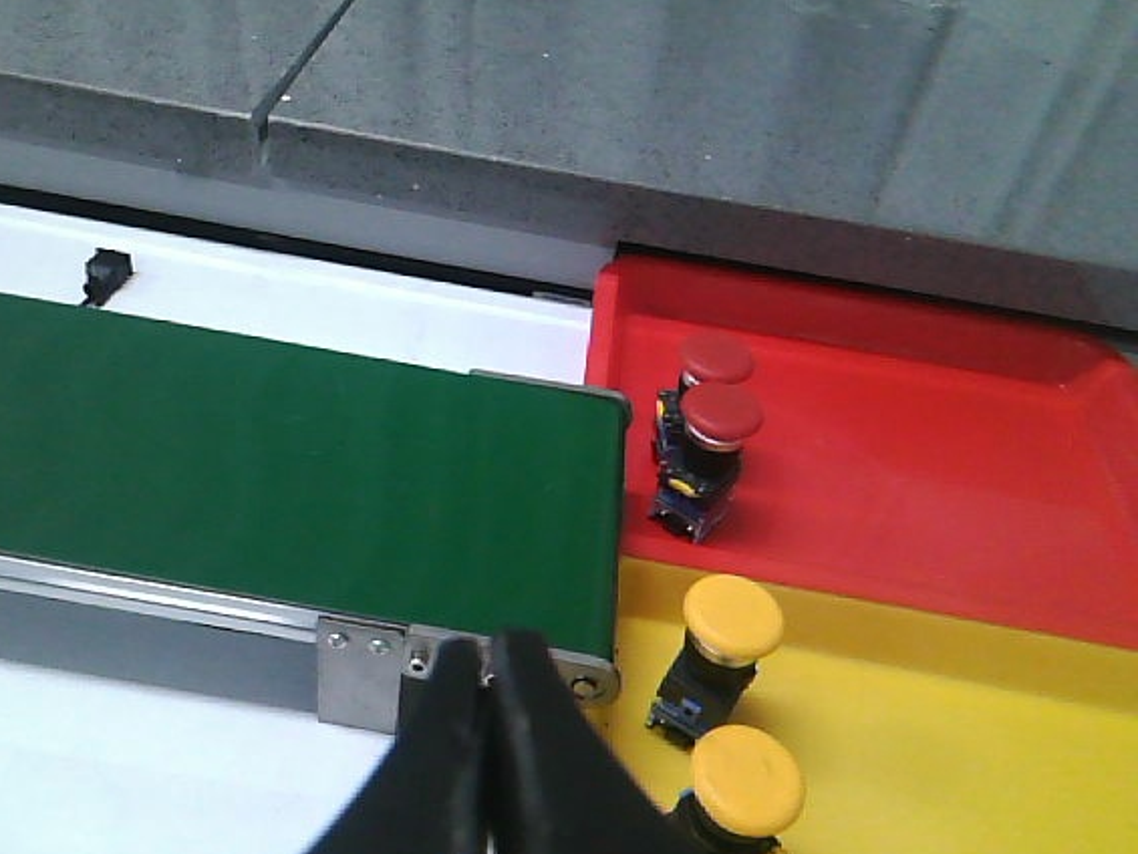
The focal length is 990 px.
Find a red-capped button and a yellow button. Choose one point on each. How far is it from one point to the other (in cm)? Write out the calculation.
Red-capped button: pixel (716, 355), depth ≈ 49.3 cm
Yellow button: pixel (746, 778), depth ≈ 32.8 cm
Gap in the image plane ≈ 15.6 cm
Depth gap = 49.3 − 32.8 = 16.5 cm
Distance = √(gap in the image plane² + depth gap²) = √(15.6² + 16.5²) = 22.7 cm
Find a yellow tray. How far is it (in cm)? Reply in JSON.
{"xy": [965, 748], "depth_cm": 43.1}
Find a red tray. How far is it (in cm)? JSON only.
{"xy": [943, 456], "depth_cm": 57.1}
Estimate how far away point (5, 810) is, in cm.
37.0
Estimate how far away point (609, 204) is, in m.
0.589
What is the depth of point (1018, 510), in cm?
54.5
